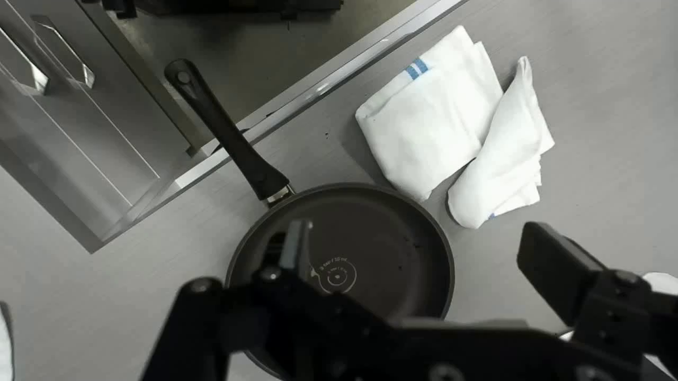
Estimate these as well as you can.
Would a 36 cm slot accommodate the white cloth at x=425, y=118 widthwise? yes
